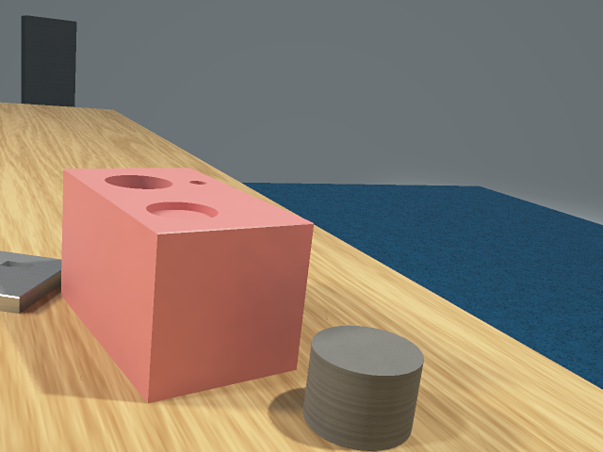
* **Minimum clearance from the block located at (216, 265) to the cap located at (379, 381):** 2 centimetres
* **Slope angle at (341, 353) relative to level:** 0 deg
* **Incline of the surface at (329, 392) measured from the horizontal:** 90 deg
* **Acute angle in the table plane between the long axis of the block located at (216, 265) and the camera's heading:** 37 deg
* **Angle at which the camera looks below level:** 14 deg
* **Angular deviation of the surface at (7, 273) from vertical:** 90 deg
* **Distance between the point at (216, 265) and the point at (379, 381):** 8 centimetres
